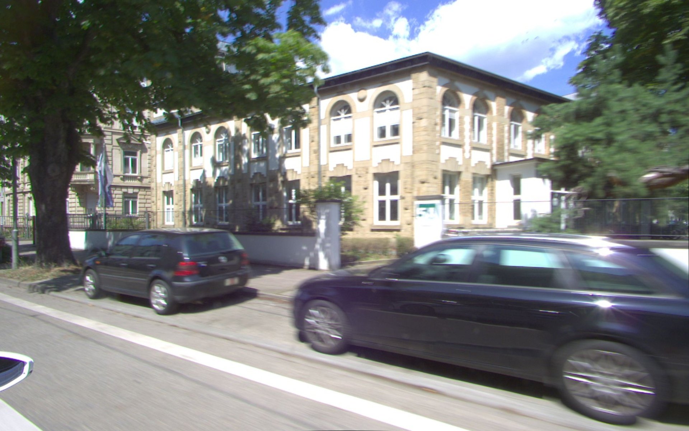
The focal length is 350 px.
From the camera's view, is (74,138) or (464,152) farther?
(464,152)

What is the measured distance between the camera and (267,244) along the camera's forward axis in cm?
1125

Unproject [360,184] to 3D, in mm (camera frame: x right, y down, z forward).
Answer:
(727, -1698, 16437)

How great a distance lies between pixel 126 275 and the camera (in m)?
6.67

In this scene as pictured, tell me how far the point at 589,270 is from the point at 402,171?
12441 millimetres

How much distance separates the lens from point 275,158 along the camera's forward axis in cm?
1921

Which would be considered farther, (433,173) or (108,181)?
(108,181)

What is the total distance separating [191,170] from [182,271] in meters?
19.0

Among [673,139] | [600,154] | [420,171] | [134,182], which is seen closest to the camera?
[600,154]

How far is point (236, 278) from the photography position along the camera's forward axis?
22.0ft

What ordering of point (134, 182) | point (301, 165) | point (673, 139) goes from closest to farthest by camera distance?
point (673, 139), point (301, 165), point (134, 182)

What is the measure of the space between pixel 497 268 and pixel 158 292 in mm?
5424

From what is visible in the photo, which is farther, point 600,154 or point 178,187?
point 178,187

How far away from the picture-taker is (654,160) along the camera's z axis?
362 inches

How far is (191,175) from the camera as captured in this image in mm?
23132

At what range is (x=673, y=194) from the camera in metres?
8.91

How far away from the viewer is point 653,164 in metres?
9.13

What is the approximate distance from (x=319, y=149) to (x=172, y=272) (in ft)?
41.1

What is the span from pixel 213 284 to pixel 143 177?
1257 inches

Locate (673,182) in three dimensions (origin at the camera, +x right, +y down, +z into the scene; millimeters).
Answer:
(7753, -895, 8313)

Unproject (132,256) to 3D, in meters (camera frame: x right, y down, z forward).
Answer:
(-4.00, 0.62, 6.64)

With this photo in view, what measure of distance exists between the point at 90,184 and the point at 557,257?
3763 cm

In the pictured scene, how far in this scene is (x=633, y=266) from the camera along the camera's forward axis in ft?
9.55
